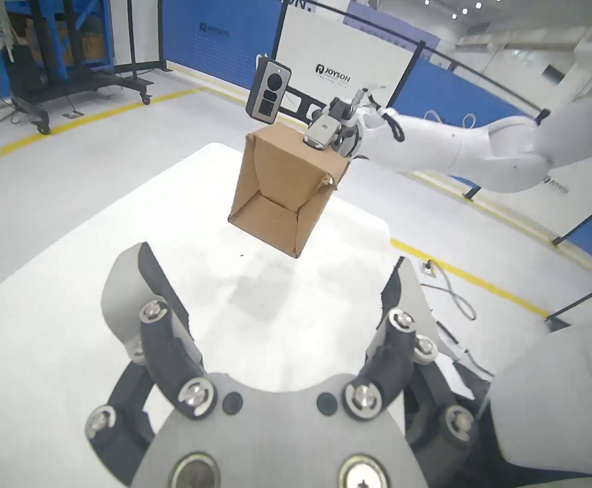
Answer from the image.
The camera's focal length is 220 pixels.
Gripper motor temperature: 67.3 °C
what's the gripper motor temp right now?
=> The gripper motor is at 67.3 °C.
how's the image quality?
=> Bright, slightly soft and washed out
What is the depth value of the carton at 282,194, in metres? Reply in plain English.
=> The camera's distance to the carton at 282,194 comes out to 0.18 m.
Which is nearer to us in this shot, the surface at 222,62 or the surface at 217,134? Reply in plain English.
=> When the surface at 222,62 and the surface at 217,134 are compared by distance to the camera, the closer is the surface at 217,134.
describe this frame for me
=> A wrist camera looks past its gripper's fingers at a white table, where another white robot arm holds a brown box in a workspace with blue and white panels behind.
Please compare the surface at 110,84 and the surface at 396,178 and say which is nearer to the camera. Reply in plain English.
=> Between the surface at 110,84 and the surface at 396,178, the one closer to the camera is the surface at 110,84.
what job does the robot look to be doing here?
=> A robot arm is holding up an open cardboard box over a white table.
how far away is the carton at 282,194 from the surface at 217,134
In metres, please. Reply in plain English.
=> Straight-line distance, the surface at 217,134 to the carton at 282,194: 2.14 m.
